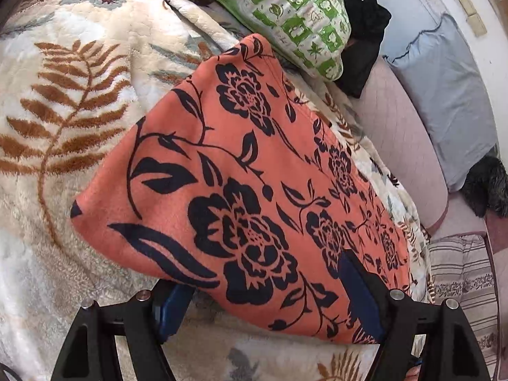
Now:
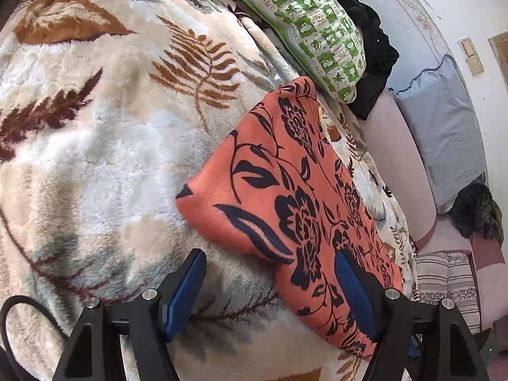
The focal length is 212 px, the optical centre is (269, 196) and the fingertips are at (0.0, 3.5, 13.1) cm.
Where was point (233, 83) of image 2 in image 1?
[119, 106]
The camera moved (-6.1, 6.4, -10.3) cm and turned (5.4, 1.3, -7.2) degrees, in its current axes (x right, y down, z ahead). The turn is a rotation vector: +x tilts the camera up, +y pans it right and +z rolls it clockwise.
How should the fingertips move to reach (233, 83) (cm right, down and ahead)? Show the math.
In image 1: (119, 106)
Lens distortion: too large to triangulate
Estimated depth ~ 22.3 cm
Right of the camera ~ -4.2 cm
Down from the camera ~ -13.3 cm
From the fingertips = (right, down, depth) - fingertips = (-4.2, -13.3, 22.3) - (0.0, 3.5, 13.1) = (-4.2, -16.8, 9.2) cm
Would the fingertips close on that exact spot? no
